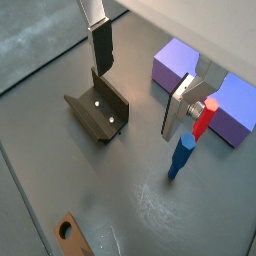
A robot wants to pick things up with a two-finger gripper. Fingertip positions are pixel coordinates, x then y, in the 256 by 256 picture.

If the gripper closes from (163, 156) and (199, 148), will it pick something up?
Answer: Yes

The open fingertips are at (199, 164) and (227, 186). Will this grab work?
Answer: No

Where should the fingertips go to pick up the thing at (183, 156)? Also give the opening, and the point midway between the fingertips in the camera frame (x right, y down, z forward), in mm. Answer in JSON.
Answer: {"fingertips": [[169, 144], [194, 164]], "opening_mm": 44, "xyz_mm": [90, 31, 248]}

